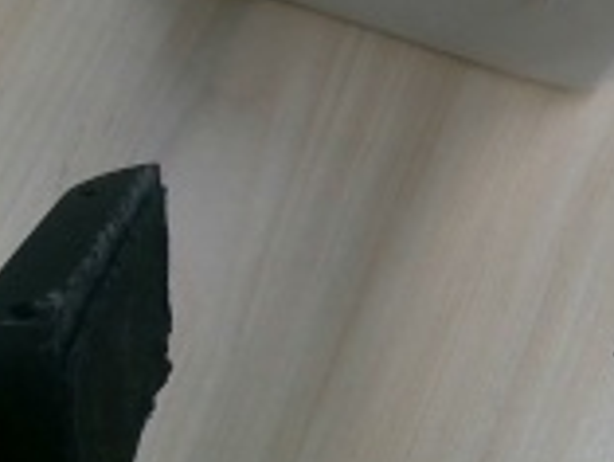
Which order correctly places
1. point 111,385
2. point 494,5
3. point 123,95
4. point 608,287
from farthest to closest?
point 123,95
point 608,287
point 494,5
point 111,385

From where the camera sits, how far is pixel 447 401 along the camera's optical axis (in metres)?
0.23

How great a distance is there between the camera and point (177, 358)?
24.5 cm

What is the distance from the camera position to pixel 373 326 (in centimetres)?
24.0

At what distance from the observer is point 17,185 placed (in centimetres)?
25.7

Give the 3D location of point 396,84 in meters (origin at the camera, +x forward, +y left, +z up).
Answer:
(0.247, -0.027, 0.043)

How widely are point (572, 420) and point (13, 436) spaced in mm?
188

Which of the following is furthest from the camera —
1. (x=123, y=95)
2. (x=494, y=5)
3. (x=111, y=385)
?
(x=123, y=95)

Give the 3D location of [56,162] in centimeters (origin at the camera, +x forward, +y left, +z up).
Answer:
(25.6, 7.5, 2.1)

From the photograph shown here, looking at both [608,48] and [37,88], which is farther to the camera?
[37,88]

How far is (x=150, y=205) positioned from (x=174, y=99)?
165 millimetres

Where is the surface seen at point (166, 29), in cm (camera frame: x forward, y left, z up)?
(25.7, 4.3, 6.2)

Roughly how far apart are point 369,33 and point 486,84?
0.04 m

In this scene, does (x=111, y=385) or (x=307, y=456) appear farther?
(x=307, y=456)

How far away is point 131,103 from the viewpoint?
0.26m

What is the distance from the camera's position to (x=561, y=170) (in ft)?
0.78

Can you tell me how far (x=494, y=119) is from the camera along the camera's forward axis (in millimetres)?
242

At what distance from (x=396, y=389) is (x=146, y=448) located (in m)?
0.07

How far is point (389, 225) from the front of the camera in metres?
0.24

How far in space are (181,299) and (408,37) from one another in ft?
0.32

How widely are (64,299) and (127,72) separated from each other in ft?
0.64

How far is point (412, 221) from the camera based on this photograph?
24.2cm
